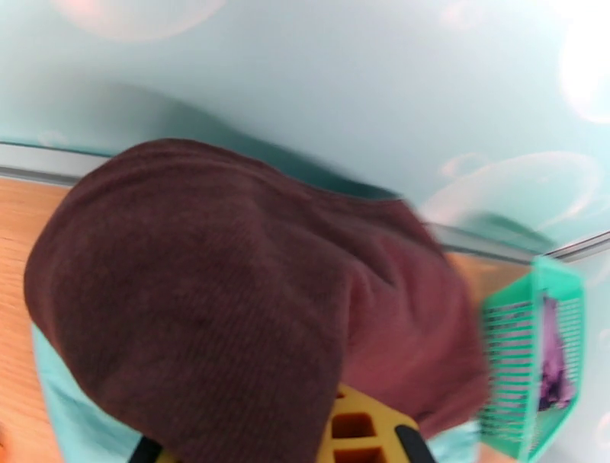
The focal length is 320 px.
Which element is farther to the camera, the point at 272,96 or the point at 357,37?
the point at 272,96

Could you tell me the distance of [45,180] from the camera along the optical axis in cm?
19.4

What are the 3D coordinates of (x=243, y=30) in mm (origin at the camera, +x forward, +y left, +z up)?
(139, 22, 107)

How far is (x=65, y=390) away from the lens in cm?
13.9

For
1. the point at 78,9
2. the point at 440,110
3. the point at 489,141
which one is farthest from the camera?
the point at 489,141

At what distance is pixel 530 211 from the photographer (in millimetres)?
340

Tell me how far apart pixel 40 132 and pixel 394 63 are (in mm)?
277

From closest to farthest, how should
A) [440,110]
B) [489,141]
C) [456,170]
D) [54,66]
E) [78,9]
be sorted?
[78,9] < [54,66] < [440,110] < [489,141] < [456,170]

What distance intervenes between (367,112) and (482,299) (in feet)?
0.99

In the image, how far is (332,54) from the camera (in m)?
0.16

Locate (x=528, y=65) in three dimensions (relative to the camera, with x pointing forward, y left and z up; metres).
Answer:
(0.131, -0.154, 0.107)

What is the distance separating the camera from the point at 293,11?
0.13 meters

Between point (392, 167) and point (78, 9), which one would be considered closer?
point (78, 9)

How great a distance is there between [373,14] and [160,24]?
110 mm

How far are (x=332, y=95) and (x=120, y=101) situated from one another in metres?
0.14

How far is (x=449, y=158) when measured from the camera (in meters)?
0.25

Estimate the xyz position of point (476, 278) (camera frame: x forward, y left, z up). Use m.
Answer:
(0.365, -0.253, -0.058)

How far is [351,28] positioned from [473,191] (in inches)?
9.68

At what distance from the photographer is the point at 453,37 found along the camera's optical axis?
13.0 cm

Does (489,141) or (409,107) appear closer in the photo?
(409,107)

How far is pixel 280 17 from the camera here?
0.13 meters

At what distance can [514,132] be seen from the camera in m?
0.20

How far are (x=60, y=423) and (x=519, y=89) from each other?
373 millimetres
